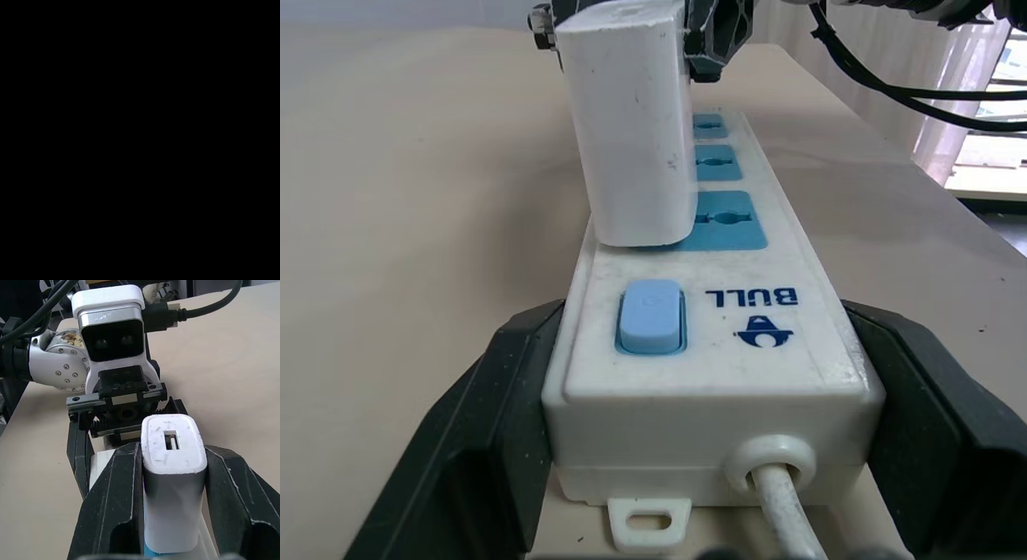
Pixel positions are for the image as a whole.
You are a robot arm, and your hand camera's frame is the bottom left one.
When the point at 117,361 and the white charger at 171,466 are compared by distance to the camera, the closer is the white charger at 171,466.
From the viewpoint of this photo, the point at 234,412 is 25.6 centimeters away.
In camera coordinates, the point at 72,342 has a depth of 28.6 centimeters.
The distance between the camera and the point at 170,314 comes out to 19.3 centimeters.
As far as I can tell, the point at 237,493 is 6.5 centimeters from the camera.
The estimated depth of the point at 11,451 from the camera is 26.3 centimeters.
